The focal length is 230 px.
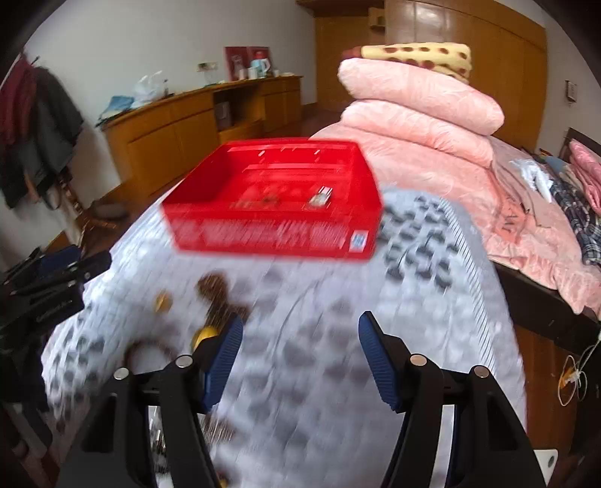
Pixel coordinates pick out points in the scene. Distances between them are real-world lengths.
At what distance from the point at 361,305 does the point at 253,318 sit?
4.00 inches

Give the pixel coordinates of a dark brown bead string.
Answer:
[220, 296]

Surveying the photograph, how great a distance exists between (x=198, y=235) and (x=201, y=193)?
111 millimetres

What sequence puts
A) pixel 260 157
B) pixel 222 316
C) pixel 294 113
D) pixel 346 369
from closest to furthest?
pixel 346 369 < pixel 222 316 < pixel 260 157 < pixel 294 113

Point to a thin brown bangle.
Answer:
[148,349]

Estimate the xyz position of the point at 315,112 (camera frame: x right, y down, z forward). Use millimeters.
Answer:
(238, -2294, 3181)

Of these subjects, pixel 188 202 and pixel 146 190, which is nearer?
pixel 188 202

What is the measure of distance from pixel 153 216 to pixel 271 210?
10.11 inches

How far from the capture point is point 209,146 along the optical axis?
62.63 inches

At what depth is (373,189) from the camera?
0.806 feet

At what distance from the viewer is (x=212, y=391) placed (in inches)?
2.48

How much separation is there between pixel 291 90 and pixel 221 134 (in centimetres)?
116.8

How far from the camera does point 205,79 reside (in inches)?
63.11

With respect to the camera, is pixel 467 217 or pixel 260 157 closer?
pixel 467 217

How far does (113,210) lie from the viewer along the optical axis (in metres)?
1.170

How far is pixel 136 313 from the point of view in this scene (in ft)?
0.665

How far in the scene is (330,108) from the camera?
3402mm

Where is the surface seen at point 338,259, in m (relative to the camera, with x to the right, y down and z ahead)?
(0.041, 0.004, 0.248)

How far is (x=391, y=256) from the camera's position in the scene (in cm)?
25.3
